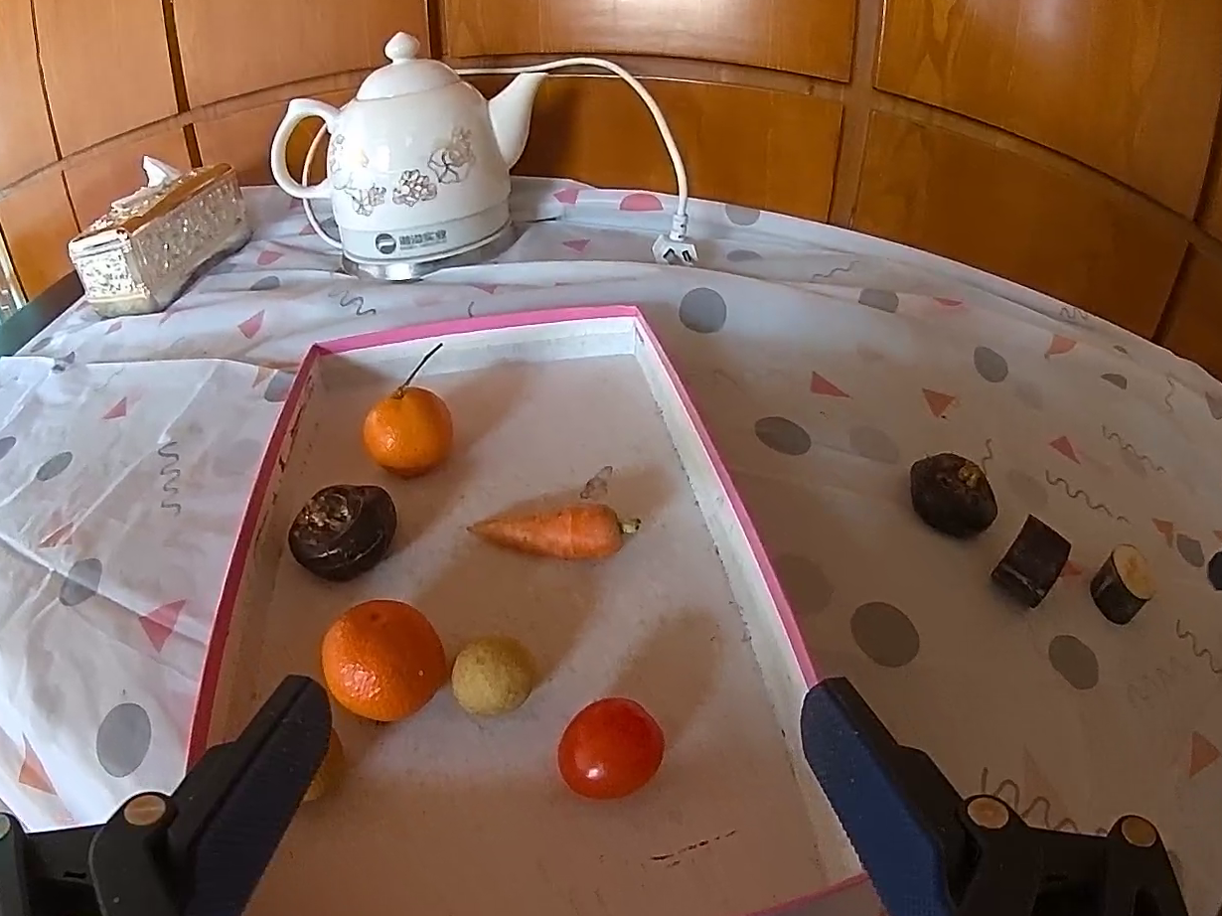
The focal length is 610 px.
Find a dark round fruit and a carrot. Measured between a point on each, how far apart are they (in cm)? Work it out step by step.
Dark round fruit: at (340, 534), depth ≈ 21.8 cm
Carrot: at (582, 529), depth ≈ 22.4 cm
Offset in the image plane ≈ 9.0 cm
Depth offset = 22.4 - 21.8 = 0.6 cm
Distance = √(offset in the image plane² + depth offset²) = √(9.0² + 0.6²) = 9.0 cm
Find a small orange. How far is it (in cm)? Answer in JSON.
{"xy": [383, 664], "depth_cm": 16.9}
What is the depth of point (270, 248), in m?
0.520
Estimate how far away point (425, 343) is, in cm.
32.6
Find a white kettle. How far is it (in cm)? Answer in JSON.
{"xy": [422, 157], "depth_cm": 38.3}
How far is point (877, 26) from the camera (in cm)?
33.3
